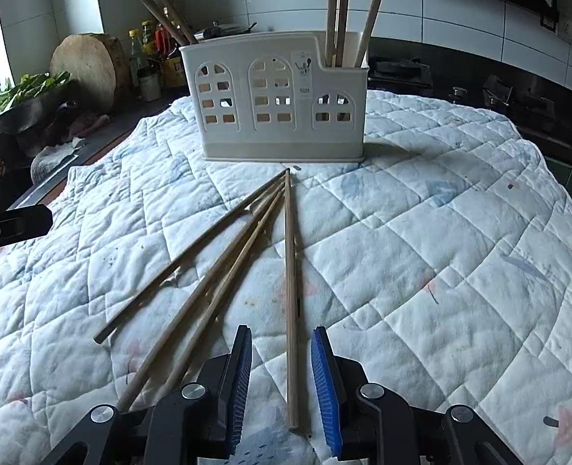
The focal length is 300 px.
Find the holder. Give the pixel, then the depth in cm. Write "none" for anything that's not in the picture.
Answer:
[279, 102], 28.9cm
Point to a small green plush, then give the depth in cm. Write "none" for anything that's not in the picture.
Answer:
none
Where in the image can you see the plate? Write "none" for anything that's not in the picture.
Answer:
none
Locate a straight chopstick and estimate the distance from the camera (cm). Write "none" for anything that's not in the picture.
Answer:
[290, 299], 18.2cm
